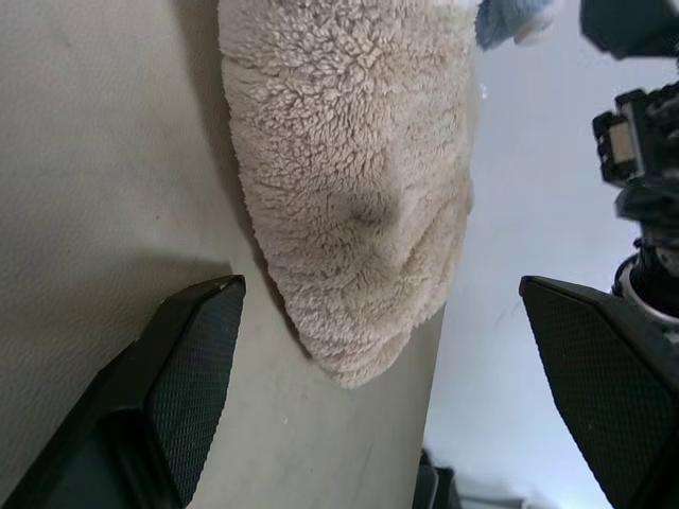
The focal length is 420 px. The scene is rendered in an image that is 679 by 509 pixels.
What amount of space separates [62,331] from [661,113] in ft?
0.767

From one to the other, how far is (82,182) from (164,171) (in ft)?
0.061

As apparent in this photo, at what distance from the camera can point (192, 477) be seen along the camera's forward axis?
0.231 feet

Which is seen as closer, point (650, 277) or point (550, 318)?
point (550, 318)

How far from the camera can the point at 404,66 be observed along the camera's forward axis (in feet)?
0.290

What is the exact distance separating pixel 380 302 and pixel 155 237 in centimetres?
6.7

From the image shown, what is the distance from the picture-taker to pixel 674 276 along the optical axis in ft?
0.972

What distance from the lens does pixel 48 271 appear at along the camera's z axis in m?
0.066

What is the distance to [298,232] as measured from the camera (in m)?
0.104

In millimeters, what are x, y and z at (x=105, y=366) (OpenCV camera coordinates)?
(-41, 19, 72)

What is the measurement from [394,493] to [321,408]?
0.095 m

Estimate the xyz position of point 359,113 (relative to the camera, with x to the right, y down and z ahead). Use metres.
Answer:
(0.004, -0.030, 0.087)

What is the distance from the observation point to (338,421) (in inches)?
6.21

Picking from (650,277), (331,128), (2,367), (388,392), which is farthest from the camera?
(650,277)

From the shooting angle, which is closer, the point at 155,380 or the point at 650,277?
the point at 155,380

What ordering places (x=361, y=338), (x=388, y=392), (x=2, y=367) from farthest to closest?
1. (x=388, y=392)
2. (x=361, y=338)
3. (x=2, y=367)

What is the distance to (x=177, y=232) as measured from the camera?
0.090 metres

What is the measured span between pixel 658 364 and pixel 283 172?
77 mm

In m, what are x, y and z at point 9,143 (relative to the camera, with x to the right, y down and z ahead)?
(-0.049, -0.017, 0.061)

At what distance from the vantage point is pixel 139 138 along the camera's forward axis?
82mm

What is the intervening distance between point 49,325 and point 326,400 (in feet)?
0.334

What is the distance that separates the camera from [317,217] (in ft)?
0.332

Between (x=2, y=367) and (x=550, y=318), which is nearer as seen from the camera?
(x=2, y=367)
